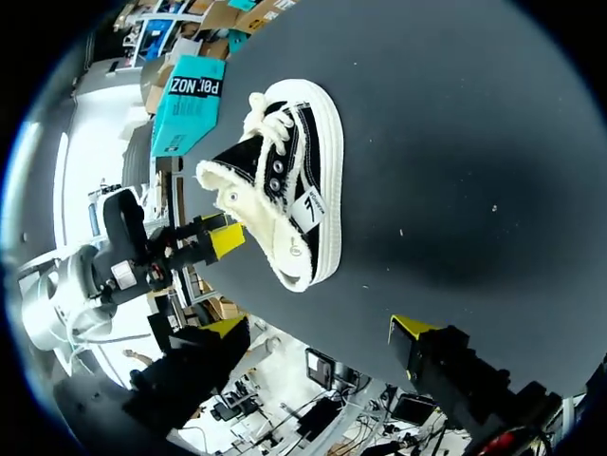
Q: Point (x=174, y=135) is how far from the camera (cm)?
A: Approximately 37.9 centimeters.
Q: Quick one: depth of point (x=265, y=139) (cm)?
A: Around 15.7 centimeters.
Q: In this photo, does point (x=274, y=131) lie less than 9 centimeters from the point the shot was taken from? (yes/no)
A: no
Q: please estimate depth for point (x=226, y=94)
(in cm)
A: Maybe 35.0 centimeters.
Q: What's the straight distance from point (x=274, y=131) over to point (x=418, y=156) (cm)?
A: They're about 13.6 centimeters apart.
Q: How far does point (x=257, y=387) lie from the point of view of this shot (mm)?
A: 2581 millimeters, roughly.
